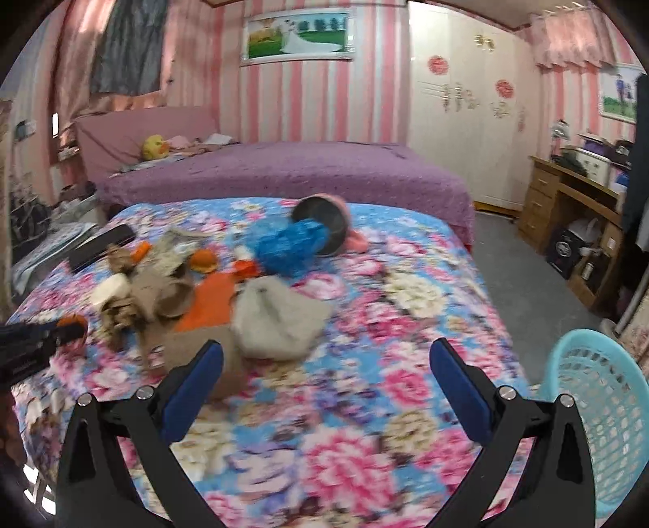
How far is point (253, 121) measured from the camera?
8.438ft

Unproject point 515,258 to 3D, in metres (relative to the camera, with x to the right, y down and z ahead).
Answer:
(1.342, -0.058, 1.392)

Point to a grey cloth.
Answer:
(280, 317)

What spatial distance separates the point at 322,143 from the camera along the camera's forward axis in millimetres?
2065

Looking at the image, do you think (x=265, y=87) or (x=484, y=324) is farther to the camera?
(x=265, y=87)

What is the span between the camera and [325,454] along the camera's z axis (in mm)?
122

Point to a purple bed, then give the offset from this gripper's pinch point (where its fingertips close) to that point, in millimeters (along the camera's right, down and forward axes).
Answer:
(284, 171), offset (-169, -431, 846)

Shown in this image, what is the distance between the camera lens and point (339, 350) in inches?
7.73

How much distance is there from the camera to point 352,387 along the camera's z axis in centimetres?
16.3

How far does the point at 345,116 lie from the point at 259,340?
2.912 m

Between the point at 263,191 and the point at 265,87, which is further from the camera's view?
the point at 265,87

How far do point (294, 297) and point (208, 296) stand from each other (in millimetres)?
93

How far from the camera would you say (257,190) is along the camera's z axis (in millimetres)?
989

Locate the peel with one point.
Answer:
(78, 320)

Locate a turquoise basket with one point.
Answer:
(600, 406)

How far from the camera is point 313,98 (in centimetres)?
238.9

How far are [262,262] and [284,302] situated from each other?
75mm

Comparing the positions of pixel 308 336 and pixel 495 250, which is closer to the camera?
pixel 308 336

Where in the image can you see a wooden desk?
(568,211)

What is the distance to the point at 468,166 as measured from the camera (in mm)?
2040

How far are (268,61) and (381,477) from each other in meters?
3.322

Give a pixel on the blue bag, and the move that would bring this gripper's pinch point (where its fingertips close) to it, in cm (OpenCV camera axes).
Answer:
[288, 248], offset (-3.8, -5.5, 12.3)

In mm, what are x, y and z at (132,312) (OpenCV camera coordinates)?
(-175, 42, 175)
